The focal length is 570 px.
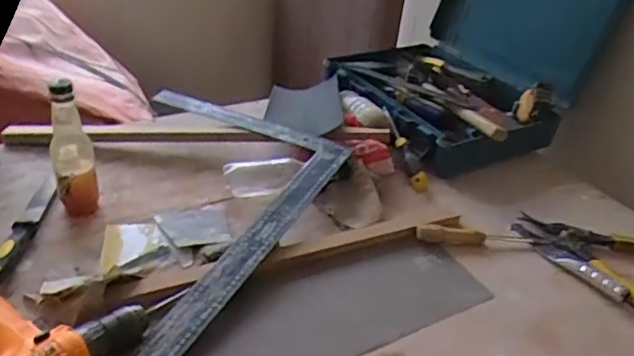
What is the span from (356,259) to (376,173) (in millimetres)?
193

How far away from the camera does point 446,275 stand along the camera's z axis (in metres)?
0.797

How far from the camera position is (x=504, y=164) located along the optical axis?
107.5 centimetres

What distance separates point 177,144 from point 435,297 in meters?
0.503

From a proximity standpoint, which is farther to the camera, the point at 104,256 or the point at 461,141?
the point at 461,141

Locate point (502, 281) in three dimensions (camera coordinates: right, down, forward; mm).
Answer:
(261, 146, 797)

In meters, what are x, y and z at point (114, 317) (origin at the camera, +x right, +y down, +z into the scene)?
(-0.224, 0.155, 0.628)

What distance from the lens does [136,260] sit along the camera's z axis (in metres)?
0.757

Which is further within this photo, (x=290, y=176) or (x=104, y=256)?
(x=290, y=176)

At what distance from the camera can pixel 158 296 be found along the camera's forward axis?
70.0 cm

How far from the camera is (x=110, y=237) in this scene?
795 millimetres

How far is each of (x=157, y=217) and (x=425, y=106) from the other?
0.551 meters

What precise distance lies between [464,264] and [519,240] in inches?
4.36

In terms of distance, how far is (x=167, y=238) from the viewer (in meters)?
0.786

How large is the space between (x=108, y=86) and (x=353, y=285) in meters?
1.156

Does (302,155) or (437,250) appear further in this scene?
(302,155)

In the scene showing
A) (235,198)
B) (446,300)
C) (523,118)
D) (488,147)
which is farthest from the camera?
(523,118)

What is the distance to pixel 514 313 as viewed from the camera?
2.474ft

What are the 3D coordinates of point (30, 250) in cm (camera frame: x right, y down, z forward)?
(-38.3, 9.7, 75.8)

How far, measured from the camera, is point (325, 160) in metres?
0.914

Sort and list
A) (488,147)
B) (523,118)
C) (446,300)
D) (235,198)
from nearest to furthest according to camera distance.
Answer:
(446,300) < (235,198) < (488,147) < (523,118)

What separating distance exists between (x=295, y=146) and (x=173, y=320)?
387mm

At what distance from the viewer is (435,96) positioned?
111.0 cm
